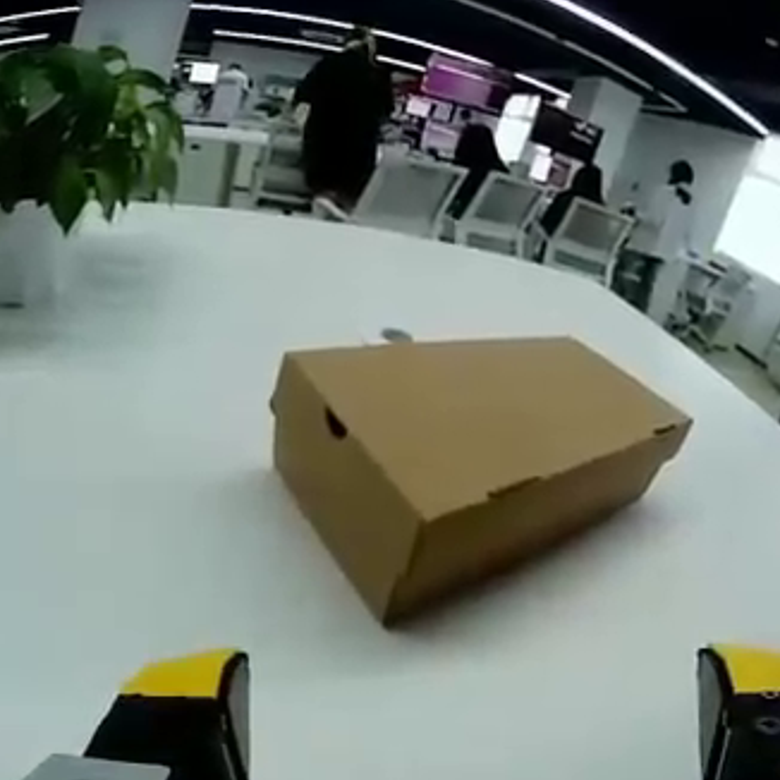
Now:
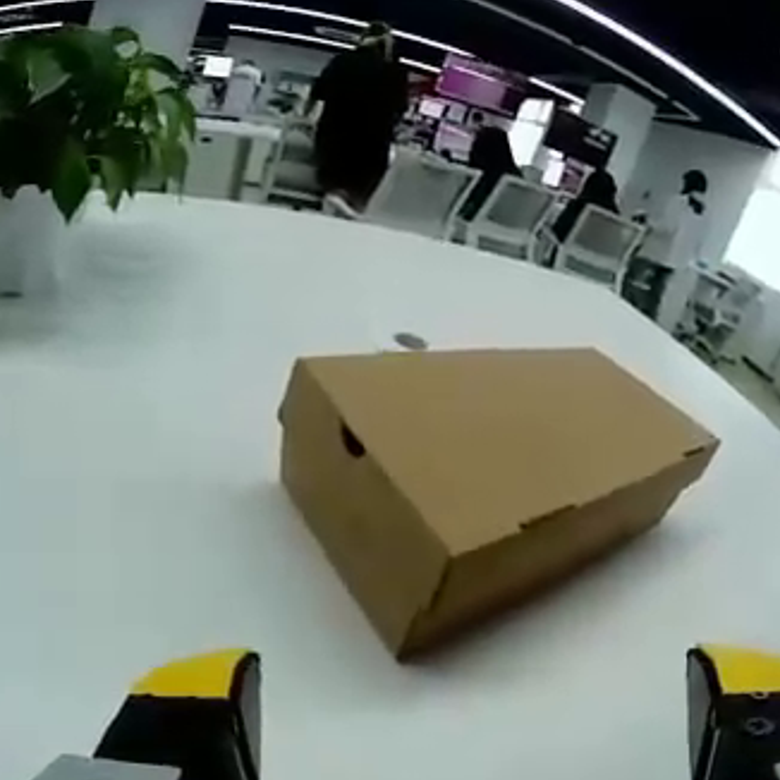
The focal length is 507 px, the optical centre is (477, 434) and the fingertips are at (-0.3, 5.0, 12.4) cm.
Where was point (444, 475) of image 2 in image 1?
[420, 452]
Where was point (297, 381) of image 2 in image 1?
[286, 373]
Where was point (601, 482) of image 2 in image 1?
[570, 456]
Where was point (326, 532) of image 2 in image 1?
[315, 511]
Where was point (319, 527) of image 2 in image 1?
[309, 507]
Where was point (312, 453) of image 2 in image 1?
[300, 438]
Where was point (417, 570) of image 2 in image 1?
[395, 539]
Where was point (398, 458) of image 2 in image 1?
[379, 438]
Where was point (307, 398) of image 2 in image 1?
[295, 387]
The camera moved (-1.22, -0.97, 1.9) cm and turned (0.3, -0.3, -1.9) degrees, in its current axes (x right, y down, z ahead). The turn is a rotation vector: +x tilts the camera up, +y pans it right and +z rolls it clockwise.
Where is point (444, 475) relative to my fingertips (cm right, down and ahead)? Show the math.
Same point in image 1: (420, 452)
Lens distortion: small
Corrected for the turn = (420, 452) rotated by (-0.3, 0.3, 1.9) degrees = (422, 453)
Disparity in x = 422 - 444 = -22 px
Pixels from centre = 422 - 477 = -55 px
Depth = (focal length * move right - pixels from centre * move ahead) / disparity = (507 * (-1.22) - (-55) * 1.9) / (-22) = (-618.54 - (-104.5)) / (-22) = -514.04 / (-22) = 23.4 cm
Right of the camera = (x - centre x) * depth / focal length = (444 - 477) * 23.4 / 507 = -1.5 cm
Down from the camera = (y - centre y) * depth / focal length = (475 - 434) * 23.4 / 507 = 1.9 cm
From the fingertips = (right, down, depth) - fingertips = (-1.5, 1.9, 23.4) - (-0.3, 5.0, 12.4) = (-1.2, -3.1, 11.0) cm
Between the fingers? no
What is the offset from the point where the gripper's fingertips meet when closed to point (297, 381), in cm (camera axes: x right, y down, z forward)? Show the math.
Same point in image 1: (286, 373)
Lens distortion: too large to triangulate
Depth by eye ≈ 27.1 cm
Right of the camera ≈ -10.1 cm
Down from the camera ≈ -2.9 cm
From the fingertips = (right, down, depth) - fingertips = (-10.1, -2.9, 27.1) - (-0.3, 5.0, 12.4) = (-9.8, -7.9, 14.7) cm
Between the fingers? no
